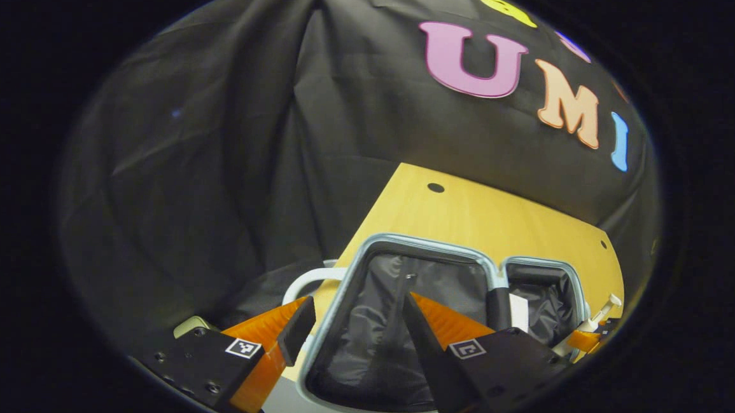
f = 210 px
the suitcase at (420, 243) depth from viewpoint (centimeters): 30.2
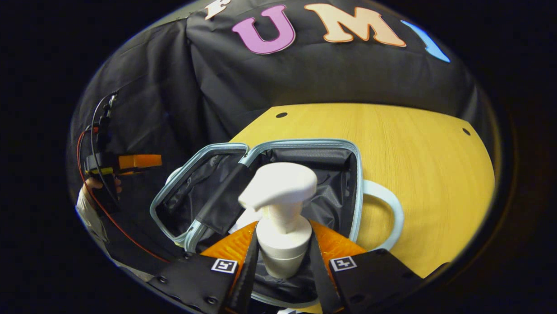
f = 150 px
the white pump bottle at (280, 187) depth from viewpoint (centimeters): 8.0
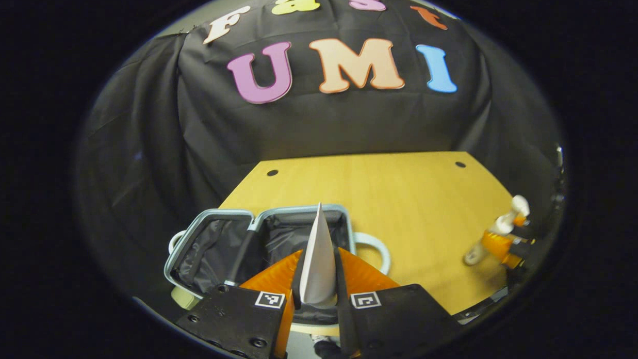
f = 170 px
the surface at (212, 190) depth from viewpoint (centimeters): 87.7
